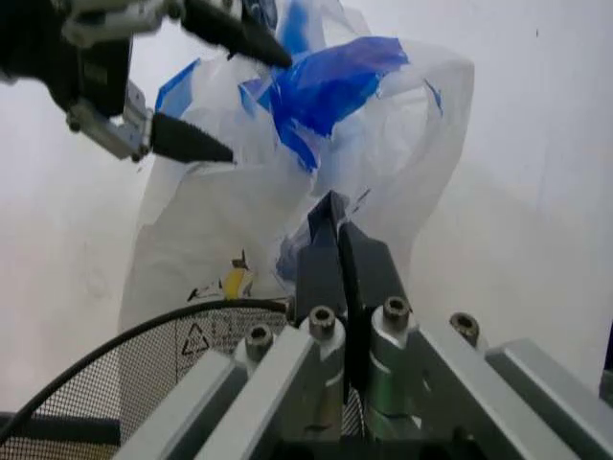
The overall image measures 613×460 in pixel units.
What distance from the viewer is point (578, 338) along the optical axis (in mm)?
458

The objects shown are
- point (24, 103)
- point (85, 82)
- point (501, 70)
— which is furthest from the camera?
point (24, 103)

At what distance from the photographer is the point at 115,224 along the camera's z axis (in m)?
0.538

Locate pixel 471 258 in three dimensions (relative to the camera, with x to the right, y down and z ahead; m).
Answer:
(0.248, 0.029, 0.456)

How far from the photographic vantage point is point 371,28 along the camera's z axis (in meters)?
0.411

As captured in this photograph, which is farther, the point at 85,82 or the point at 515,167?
the point at 515,167

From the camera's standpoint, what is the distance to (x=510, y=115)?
1.347ft

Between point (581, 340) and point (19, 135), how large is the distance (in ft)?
3.081

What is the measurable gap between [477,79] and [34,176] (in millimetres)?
719

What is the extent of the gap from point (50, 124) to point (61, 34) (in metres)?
0.439

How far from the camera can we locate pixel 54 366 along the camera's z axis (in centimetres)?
62.9

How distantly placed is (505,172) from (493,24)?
14.5cm

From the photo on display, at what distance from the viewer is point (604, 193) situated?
414mm

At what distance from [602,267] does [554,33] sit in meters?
0.255

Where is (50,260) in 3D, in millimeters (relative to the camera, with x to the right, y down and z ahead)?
(-476, 40, 575)

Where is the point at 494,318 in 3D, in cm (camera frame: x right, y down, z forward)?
(29.1, 9.9, 46.9)

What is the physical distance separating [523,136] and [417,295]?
218mm

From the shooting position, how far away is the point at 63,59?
0.190 meters

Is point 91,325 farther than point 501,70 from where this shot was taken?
Yes

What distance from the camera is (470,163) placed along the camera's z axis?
1.410ft

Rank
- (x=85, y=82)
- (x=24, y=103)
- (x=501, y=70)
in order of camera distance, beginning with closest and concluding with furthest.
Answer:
1. (x=85, y=82)
2. (x=501, y=70)
3. (x=24, y=103)

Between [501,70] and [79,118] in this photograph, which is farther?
[501,70]

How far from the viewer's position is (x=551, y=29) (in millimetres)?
385
